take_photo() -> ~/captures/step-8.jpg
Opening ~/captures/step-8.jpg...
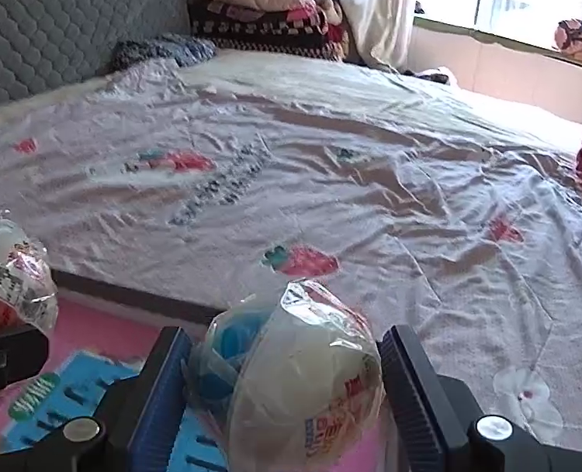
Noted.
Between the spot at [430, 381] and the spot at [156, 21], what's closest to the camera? the spot at [430, 381]
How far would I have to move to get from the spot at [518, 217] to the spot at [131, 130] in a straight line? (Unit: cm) approximately 60.7 centimetres
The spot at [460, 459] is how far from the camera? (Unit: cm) approximately 7.4 centimetres
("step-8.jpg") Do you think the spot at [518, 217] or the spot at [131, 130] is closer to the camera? the spot at [518, 217]
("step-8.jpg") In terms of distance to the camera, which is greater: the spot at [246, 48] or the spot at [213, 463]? the spot at [246, 48]
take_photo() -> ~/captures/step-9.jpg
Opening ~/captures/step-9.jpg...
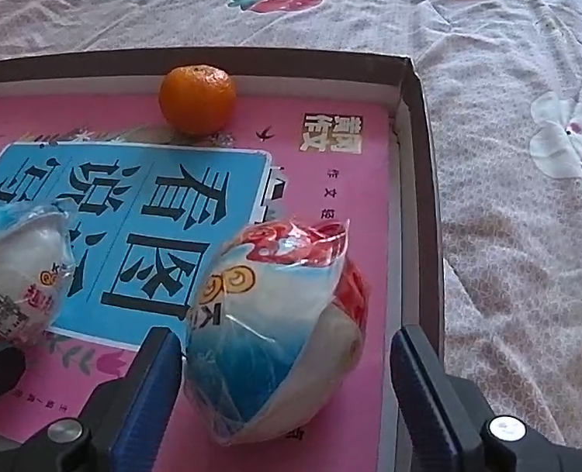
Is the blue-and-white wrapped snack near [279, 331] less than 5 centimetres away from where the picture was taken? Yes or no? no
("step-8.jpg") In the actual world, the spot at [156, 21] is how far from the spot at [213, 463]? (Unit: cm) approximately 159.1 centimetres
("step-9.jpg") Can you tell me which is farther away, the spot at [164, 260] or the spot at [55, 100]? the spot at [55, 100]
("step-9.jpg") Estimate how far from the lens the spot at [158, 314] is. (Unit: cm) approximately 17.6 centimetres
